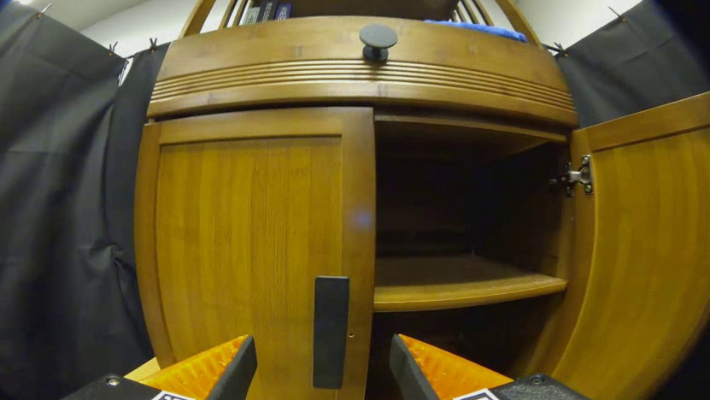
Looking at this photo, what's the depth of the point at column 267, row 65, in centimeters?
about 25.8 cm
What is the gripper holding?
Nothing, it is empty
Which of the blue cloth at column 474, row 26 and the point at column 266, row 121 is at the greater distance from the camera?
the blue cloth at column 474, row 26
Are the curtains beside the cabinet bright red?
No, they are dark grey or black
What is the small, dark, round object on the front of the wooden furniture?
A drawer knob
